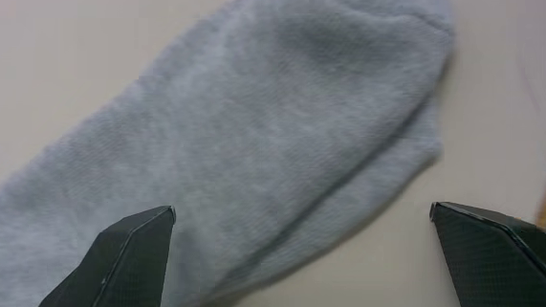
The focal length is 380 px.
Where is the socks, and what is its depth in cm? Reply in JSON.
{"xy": [231, 149], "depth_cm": 11.4}
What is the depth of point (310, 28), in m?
0.107
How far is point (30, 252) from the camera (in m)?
0.119
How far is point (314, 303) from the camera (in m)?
0.109
